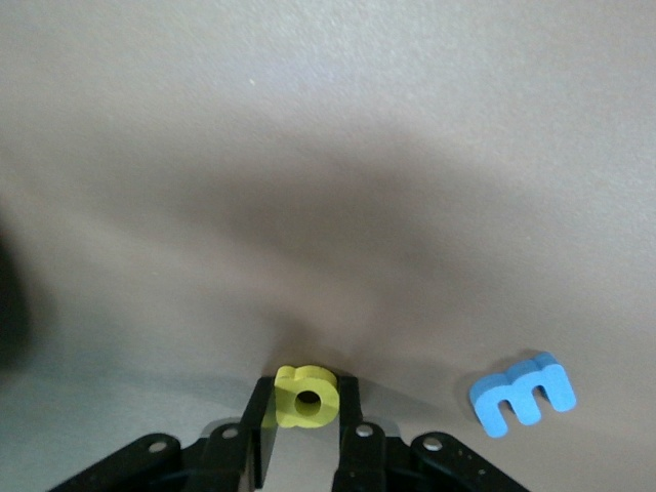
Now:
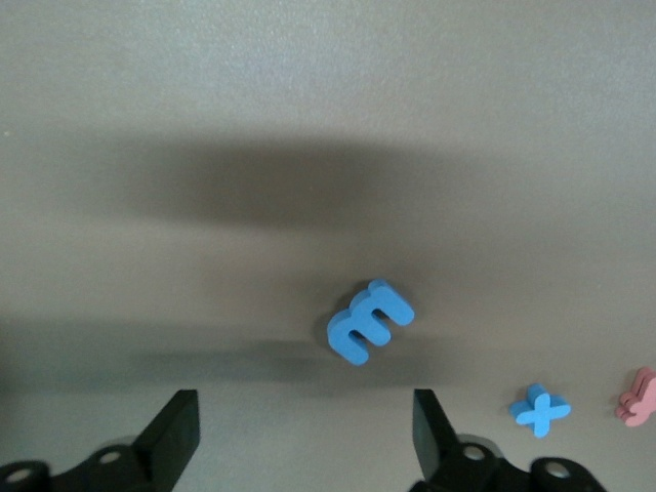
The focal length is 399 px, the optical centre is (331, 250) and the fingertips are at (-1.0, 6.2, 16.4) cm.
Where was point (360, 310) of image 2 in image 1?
[523, 381]
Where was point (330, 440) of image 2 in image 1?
out of view
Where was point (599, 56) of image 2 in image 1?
out of view
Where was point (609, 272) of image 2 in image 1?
out of view
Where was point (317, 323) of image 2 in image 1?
[463, 377]
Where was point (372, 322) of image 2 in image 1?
[529, 397]
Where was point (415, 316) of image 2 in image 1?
[575, 405]
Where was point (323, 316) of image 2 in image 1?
[474, 372]
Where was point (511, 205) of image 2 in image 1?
out of view
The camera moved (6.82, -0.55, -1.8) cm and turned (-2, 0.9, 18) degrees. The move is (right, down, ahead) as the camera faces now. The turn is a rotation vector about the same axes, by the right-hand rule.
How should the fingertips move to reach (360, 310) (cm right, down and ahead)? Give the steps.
Match in image 1: (523, 381)
Lens distortion: small
With the camera's turn undone = (523, 381) rotated by (2, -0.9, -18) degrees = (542, 302)
Shift in x = 542 - 360 = 182 px
Pixels from centre = 542 - 331 = 211 px
Depth = (focal length * move right - pixels from centre * move ahead) / shift = (399 * 6.82 - 211 * (-1.8)) / 182 = (2721.18 - (-379.8)) / 182 = 3100.98 / 182 = 17.0 cm
Right of the camera = (x - centre x) * depth / focal length = (360 - 331) * 17.0 / 399 = 1.2 cm
Down from the camera = (y - centre y) * depth / focal length = (310 - 250) * 17.0 / 399 = 2.6 cm
From the fingertips = (right, down, depth) - fingertips = (1.2, 2.6, 17.0) - (-1.0, 6.2, 16.4) = (2.2, -3.6, 0.6) cm
Is that point where the fingertips would close? no
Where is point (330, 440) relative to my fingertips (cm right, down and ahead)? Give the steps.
Match in image 1: out of view, so can't triangulate
Depth ≈ 20.1 cm
Right of the camera = (x - centre x) * depth / focal length = (330 - 331) * 20.1 / 399 = -0.1 cm
Down from the camera = (y - centre y) * depth / focal length = (440 - 250) * 20.1 / 399 = 9.6 cm
From the fingertips = (right, down, depth) - fingertips = (-0.1, 9.6, 20.1) - (-1.0, 6.2, 16.4) = (0.9, 3.4, 3.7) cm
Is that point where the fingertips would close? no
